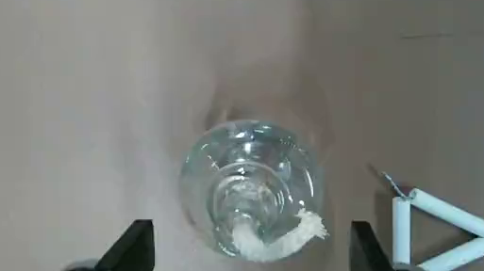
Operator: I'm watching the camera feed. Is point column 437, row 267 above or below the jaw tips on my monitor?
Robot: Below.
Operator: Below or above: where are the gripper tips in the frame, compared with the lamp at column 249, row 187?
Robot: Below.
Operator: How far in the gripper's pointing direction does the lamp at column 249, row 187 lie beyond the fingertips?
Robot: 4.6cm.
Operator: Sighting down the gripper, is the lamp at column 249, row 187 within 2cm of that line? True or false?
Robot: True.
